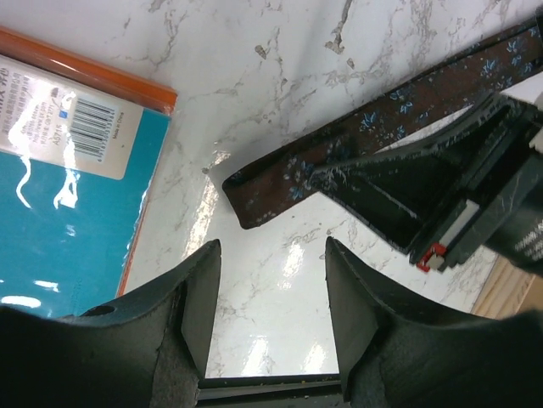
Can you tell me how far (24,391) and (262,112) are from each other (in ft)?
0.761

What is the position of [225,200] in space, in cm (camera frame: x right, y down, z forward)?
(-4.0, -0.4, 26.0)

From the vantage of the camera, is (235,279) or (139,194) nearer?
(139,194)

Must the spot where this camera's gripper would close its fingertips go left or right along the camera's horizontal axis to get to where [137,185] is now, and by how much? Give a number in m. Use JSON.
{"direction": "left", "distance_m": 0.076}

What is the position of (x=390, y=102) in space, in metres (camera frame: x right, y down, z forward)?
(0.097, -0.088, 0.282)

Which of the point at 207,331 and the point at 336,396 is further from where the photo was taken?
the point at 336,396

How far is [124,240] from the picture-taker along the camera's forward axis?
0.637 feet

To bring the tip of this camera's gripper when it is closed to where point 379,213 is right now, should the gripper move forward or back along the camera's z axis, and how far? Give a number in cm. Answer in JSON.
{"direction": "forward", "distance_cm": 6.1}

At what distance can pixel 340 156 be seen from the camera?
0.244 m

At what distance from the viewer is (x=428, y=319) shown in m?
0.064

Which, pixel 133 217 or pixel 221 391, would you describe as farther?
pixel 221 391

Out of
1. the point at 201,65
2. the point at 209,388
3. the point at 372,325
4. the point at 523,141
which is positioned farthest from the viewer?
the point at 209,388

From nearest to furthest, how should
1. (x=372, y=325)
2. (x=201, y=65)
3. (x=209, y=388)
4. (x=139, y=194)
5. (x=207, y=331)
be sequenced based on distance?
(x=372, y=325), (x=207, y=331), (x=139, y=194), (x=201, y=65), (x=209, y=388)

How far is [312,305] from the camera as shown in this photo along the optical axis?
33.8 cm

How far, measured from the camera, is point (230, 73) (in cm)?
23.2

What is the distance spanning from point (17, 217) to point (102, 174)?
0.150ft

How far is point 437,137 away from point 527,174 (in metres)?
0.049

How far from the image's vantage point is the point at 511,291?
0.443m

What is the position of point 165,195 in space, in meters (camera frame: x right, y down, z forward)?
(-0.080, -0.007, 0.239)

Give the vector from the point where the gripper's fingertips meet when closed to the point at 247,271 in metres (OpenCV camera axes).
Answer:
(-0.024, 0.039, 0.140)

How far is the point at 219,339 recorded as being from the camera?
0.985 feet

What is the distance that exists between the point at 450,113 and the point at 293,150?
0.177 m

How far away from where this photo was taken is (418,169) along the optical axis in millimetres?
193

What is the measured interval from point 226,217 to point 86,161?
11.5 centimetres

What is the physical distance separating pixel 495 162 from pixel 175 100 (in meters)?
0.180

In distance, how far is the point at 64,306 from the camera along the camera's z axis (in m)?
0.194

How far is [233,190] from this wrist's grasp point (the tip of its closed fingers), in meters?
0.096
